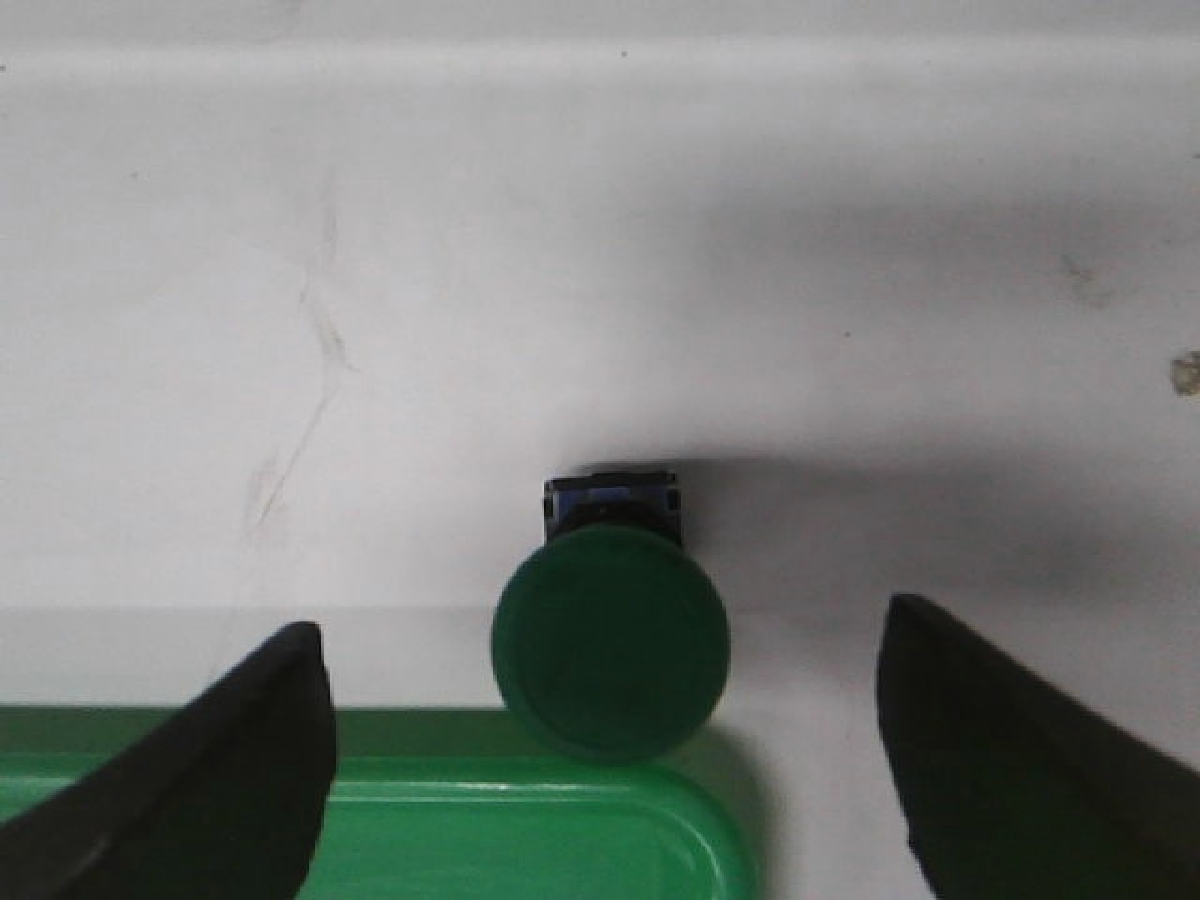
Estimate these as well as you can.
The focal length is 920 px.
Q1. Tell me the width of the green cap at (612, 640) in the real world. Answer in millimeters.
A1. 38 mm

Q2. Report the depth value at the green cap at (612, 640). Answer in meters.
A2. 0.15 m

